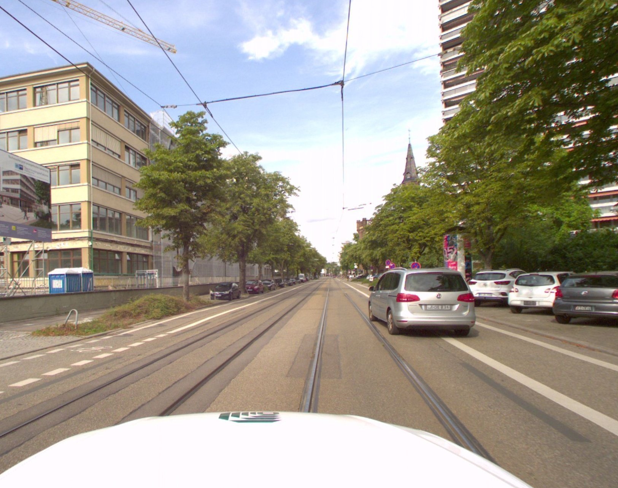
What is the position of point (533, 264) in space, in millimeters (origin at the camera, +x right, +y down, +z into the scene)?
(15118, 1562, 28784)

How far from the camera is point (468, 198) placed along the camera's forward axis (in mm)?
19480

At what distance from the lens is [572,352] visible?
7.85 m

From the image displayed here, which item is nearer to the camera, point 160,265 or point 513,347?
point 513,347

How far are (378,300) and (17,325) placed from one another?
1263 centimetres

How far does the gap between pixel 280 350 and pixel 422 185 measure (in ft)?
61.8

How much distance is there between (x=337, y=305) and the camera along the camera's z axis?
64.3 ft

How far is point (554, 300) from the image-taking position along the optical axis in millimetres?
11803

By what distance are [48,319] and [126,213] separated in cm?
2600

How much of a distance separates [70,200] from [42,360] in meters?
29.7

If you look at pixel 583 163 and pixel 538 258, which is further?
pixel 538 258

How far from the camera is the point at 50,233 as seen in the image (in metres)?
15.6

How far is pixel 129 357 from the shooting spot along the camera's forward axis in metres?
6.86

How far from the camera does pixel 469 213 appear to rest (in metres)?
22.2

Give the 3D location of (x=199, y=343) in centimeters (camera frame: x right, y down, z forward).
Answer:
(-264, 232, 829)

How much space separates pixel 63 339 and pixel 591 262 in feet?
77.4

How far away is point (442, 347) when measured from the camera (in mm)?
7965

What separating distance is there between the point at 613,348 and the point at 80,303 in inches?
751

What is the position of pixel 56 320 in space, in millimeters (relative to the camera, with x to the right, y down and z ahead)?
(-10144, 3013, 13089)

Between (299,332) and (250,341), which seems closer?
(250,341)

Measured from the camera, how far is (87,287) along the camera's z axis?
18800 mm

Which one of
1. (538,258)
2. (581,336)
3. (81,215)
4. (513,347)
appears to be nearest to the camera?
(513,347)

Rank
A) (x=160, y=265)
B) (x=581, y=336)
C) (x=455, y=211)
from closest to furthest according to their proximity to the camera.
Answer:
(x=581, y=336) < (x=455, y=211) < (x=160, y=265)
